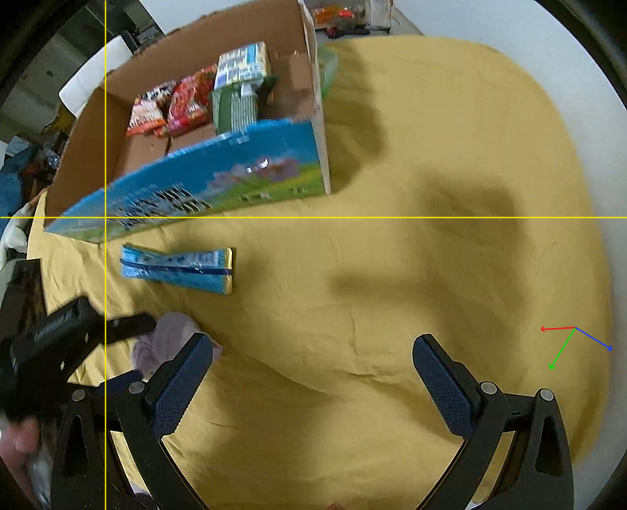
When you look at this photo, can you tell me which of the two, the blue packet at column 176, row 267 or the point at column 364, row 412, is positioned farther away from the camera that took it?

the blue packet at column 176, row 267

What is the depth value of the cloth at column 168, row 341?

about 181 mm

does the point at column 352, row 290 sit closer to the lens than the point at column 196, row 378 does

nope

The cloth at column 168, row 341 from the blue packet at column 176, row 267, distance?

about 70 mm

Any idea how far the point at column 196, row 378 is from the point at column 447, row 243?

about 189 mm

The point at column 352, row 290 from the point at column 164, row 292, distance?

about 177 mm

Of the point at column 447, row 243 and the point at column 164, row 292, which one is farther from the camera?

the point at column 164, row 292

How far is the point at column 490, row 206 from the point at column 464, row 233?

about 40 mm

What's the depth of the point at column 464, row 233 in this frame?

about 168 mm

